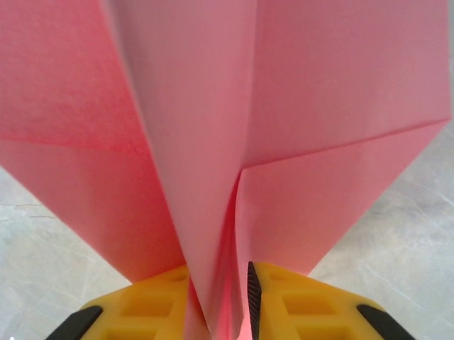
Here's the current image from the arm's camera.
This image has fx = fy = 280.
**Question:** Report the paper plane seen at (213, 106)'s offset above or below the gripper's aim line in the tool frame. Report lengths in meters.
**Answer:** 0.056 metres up

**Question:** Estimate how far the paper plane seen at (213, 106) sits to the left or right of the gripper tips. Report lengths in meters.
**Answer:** 0.004 metres to the left

